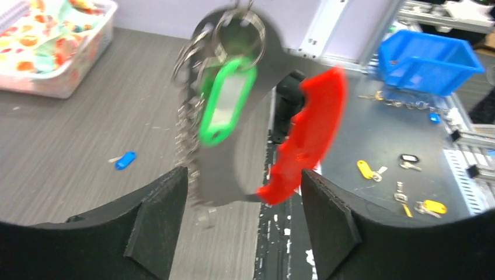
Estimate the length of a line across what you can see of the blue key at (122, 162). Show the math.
Physical size ~ 5.0 cm
Edges: (116, 169), (134, 152)
Size in the image = sqrt((134 - 116)**2 + (169 - 152)**2) = 25 px
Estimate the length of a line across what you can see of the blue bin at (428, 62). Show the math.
Physical size ~ 18.2 cm
Edges: (425, 92), (435, 36)
Size in the image = sqrt((435 - 425)**2 + (92 - 36)**2) = 57 px
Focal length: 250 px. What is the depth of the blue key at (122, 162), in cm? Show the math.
Distance = focal length * physical size / size in the image = 250 * 5.0 / 25 = 50.0 cm
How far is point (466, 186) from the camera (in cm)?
59.2
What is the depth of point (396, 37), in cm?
80.2
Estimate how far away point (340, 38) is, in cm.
79.5
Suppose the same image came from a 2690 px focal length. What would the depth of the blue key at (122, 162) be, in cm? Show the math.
Distance = focal length * physical size / size in the image = 2690 * 5.0 / 25 = 538.0 cm
